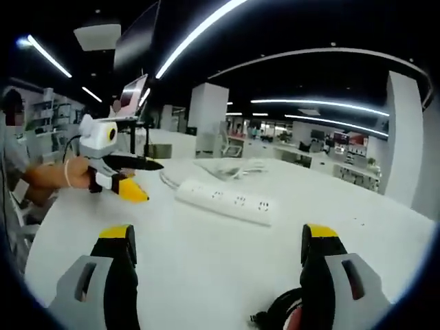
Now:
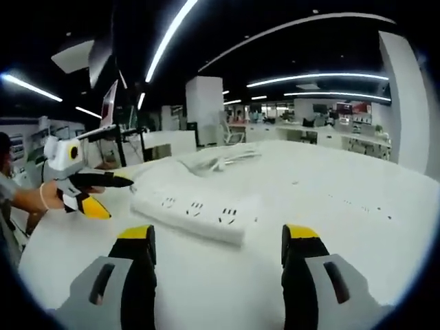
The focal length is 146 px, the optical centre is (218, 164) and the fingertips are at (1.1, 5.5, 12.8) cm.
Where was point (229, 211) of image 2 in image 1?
[263, 204]
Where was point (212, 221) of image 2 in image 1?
[254, 208]
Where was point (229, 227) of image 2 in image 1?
[265, 214]
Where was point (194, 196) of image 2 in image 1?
[235, 194]
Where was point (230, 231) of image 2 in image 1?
[265, 217]
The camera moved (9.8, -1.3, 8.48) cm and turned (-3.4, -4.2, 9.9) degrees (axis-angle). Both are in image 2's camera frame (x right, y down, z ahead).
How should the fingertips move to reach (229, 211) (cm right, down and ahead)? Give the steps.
In image 1: (263, 204)
Lens distortion: too large to triangulate
Depth ≈ 16.2 cm
Right of the camera ≈ 1.2 cm
Down from the camera ≈ 5.4 cm
Offset = (right, down, depth) − fingertips = (1.2, 5.4, 16.2) − (1.1, 5.5, 12.8) = (0.1, -0.1, 3.4) cm
Between the fingers? no
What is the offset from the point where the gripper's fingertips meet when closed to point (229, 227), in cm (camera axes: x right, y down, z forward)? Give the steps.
In image 1: (265, 214)
Lens distortion: too large to triangulate
Depth ≈ 14.1 cm
Right of the camera ≈ 1.1 cm
Down from the camera ≈ 6.6 cm
Offset = (right, down, depth) − fingertips = (1.1, 6.6, 14.1) − (1.1, 5.5, 12.8) = (0.0, 1.1, 1.3) cm
Between the fingers? maybe
